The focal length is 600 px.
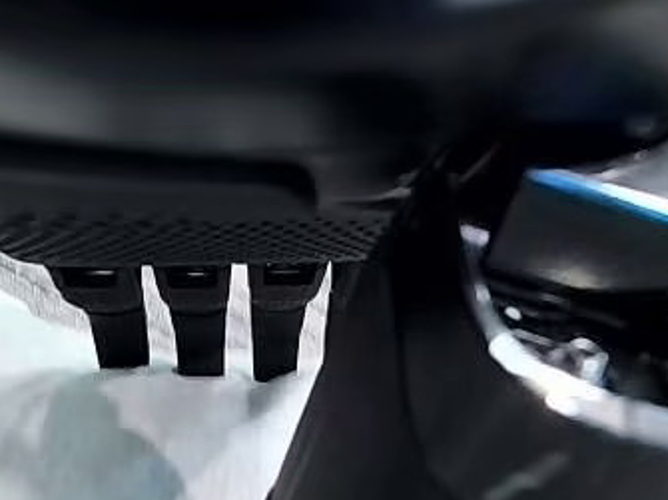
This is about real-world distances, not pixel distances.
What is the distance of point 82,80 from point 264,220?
2.9 cm

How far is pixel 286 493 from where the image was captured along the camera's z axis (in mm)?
84

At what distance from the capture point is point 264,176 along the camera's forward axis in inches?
2.72

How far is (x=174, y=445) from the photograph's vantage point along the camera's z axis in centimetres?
13.6

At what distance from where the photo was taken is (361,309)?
0.235ft

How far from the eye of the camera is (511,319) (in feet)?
0.210

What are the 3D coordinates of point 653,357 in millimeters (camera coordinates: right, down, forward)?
(32, 11, 64)

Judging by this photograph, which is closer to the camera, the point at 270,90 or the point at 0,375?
the point at 270,90

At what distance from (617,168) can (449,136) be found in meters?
0.016

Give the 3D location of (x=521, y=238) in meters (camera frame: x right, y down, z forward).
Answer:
(0.018, -0.001, 0.063)

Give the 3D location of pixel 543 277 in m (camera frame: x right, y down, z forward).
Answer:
(0.021, 0.003, 0.064)

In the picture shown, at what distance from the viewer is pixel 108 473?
0.131m

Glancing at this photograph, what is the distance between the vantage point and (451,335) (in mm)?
59

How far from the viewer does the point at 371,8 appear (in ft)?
0.176

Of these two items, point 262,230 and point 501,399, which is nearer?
point 501,399

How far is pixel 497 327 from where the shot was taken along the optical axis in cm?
5.8

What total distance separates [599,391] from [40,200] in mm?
60

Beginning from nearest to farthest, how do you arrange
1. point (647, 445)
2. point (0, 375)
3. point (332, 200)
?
point (647, 445) < point (332, 200) < point (0, 375)

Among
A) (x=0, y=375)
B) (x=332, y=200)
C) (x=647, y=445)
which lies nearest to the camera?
(x=647, y=445)

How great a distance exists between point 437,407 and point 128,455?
100 millimetres

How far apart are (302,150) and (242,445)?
9.2 centimetres

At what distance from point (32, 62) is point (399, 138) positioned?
0.117 ft
